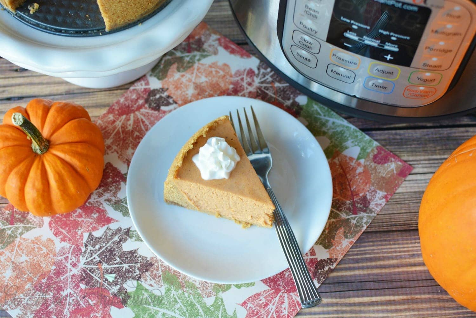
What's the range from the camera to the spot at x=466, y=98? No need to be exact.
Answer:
47 cm
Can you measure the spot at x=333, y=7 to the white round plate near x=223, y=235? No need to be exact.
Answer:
21 cm
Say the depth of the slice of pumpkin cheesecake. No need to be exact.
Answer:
50 cm
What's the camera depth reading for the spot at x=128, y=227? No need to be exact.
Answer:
52 cm
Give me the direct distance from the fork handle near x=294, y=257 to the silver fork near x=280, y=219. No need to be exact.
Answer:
4 cm
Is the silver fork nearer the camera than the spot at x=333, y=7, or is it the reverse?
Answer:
The spot at x=333, y=7
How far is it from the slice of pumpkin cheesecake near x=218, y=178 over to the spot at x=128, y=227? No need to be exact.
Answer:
10 cm
